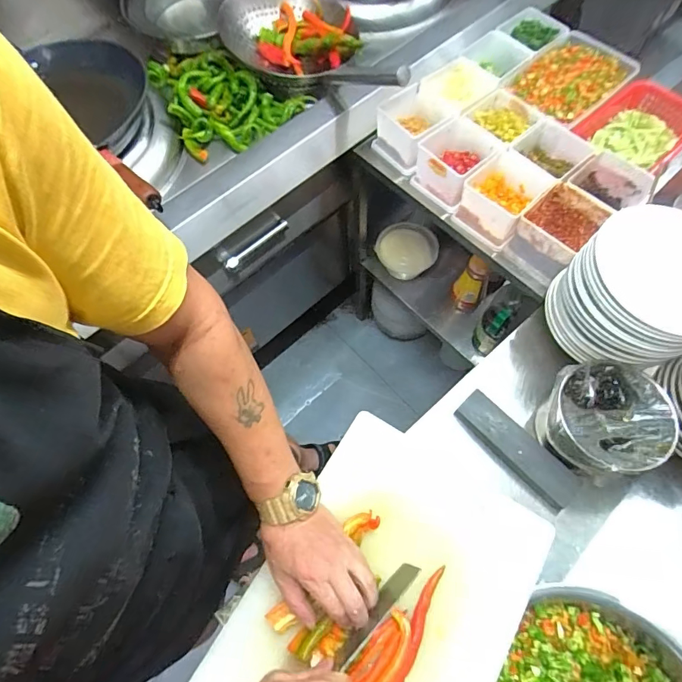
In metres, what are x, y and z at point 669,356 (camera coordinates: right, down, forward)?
(0.445, 0.021, 0.584)

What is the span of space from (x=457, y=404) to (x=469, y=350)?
0.504 m

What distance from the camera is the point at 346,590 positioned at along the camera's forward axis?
44.8cm

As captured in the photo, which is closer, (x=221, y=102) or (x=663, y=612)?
(x=663, y=612)

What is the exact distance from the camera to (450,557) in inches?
20.44

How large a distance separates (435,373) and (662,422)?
957 mm

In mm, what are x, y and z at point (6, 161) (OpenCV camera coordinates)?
(-161, -86, 207)

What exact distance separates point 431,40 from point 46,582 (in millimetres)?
1161

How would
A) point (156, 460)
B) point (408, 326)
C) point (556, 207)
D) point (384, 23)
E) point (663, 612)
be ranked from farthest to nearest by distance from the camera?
point (408, 326) > point (384, 23) > point (556, 207) > point (663, 612) > point (156, 460)

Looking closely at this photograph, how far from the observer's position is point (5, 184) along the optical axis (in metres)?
0.211

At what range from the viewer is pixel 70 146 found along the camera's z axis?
9.47 inches

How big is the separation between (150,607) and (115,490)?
0.185m

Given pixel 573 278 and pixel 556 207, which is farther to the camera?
pixel 556 207

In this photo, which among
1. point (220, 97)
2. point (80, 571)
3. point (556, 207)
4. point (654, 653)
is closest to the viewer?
point (80, 571)

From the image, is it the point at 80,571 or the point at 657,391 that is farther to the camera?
the point at 657,391

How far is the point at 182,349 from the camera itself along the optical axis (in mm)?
417

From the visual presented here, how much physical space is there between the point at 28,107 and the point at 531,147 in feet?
2.707

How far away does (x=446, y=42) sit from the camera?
3.078 feet

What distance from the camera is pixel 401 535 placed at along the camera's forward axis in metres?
0.538

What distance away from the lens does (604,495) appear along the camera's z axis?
0.627 metres

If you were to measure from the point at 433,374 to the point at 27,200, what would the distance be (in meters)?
1.405

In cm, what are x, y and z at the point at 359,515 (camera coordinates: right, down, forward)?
(2.3, 21.7, 53.8)

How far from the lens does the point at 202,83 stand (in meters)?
0.862
